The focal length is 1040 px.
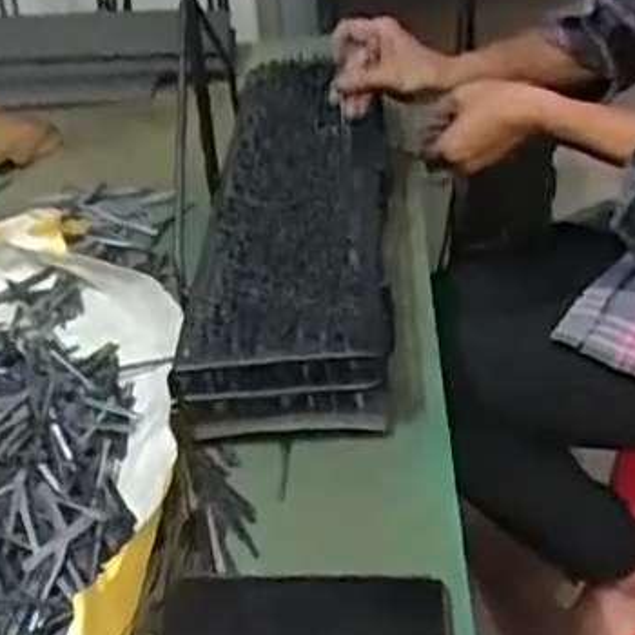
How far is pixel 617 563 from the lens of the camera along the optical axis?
114.4cm

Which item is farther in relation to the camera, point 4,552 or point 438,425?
point 438,425

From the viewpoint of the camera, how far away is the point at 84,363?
0.821 meters

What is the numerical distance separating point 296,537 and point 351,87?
531 millimetres

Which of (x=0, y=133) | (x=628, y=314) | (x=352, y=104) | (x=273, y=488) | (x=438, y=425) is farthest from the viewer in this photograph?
(x=0, y=133)

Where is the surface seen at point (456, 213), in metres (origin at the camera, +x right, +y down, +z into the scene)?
(0.129, -0.096, 0.988)

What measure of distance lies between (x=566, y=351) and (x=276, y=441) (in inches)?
11.92

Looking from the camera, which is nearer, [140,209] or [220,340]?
[220,340]

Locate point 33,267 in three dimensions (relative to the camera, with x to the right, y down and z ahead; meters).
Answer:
(-0.266, -0.046, 0.975)

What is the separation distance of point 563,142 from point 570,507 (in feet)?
1.271

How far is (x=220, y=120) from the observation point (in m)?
1.107

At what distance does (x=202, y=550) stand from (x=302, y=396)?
144 millimetres

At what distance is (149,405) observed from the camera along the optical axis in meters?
0.772

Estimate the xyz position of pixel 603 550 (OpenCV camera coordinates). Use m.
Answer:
(0.313, 0.256, 1.130)

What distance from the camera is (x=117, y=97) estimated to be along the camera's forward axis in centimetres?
140.9

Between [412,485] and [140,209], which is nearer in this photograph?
[412,485]

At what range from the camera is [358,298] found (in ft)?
2.642

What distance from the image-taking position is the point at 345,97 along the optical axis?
1.052 metres

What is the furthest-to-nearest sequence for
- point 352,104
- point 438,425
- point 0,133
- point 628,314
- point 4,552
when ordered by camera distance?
point 0,133
point 352,104
point 628,314
point 438,425
point 4,552

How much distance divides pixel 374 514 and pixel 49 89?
92.5 centimetres

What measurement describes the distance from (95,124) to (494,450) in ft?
2.340

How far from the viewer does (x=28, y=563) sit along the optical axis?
62.5cm

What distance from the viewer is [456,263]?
1.003 metres
